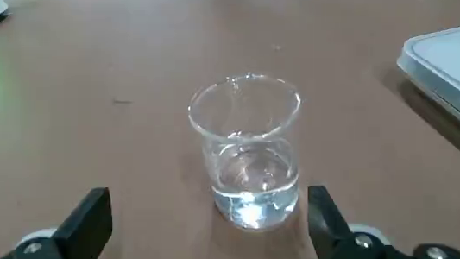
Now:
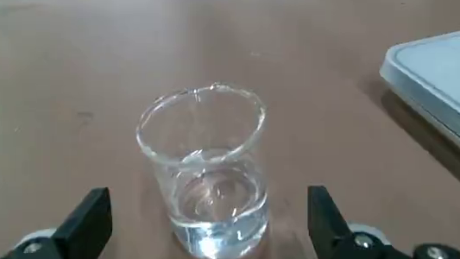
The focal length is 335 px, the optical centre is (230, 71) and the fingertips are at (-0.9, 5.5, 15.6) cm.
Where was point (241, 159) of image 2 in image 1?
[275, 139]
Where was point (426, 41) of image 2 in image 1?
[443, 34]
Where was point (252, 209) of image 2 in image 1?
[285, 185]
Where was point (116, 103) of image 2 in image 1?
[147, 91]
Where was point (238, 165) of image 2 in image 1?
[272, 146]
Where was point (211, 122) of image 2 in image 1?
[248, 106]
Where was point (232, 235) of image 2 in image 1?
[269, 205]
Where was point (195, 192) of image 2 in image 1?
[233, 168]
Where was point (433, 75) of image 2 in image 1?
[450, 66]
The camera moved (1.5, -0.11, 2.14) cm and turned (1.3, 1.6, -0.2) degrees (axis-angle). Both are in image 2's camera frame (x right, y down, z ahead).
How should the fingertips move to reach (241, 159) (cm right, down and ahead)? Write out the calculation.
Match in image 1: (275, 139)
Lens distortion: small
Corrected for the turn = (275, 139) rotated by (-1.3, -1.6, 0.2) degrees = (265, 147)
Disparity in x = 265 - 241 = 24 px
Pixels from centre = 265 - 230 = 35 px
Depth = (focal length · move right - pixels from centre · move ahead) / disparity = (335 · 1.5 - 35 · 2.14) / 24 = (502.5 - 74.9) / 24 = 427.6 / 24 = 17.8 cm
Right of the camera = (x - centre x) · depth / focal length = (241 - 230) · 17.8 / 335 = 0.6 cm
Down from the camera = (y - centre y) · depth / focal length = (159 - 71) · 17.8 / 335 = 4.7 cm
Offset = (right, down, depth) - fingertips = (0.6, 4.7, 17.8) - (-0.9, 5.5, 15.6) = (1.5, -0.8, 2.2) cm
Between the fingers? no
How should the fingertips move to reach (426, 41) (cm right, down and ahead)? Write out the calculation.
Match in image 1: (443, 34)
Lens distortion: small
Corrected for the turn = (443, 34) rotated by (-1.3, -1.6, 0.2) degrees = (430, 43)
Disparity in x = 430 - 426 = 4 px, too small to triangulate
Estimated depth ≈ 25.4 cm
Right of the camera = (x - centre x) · depth / focal length = (426 - 230) · 25.4 / 335 = 14.9 cm
Down from the camera = (y - centre y) · depth / focal length = (41 - 71) · 25.4 / 335 = -2.3 cm
Offset = (right, down, depth) - fingertips = (14.9, -2.3, 25.4) - (-0.9, 5.5, 15.6) = (15.8, -7.8, 9.8) cm
Between the fingers? no
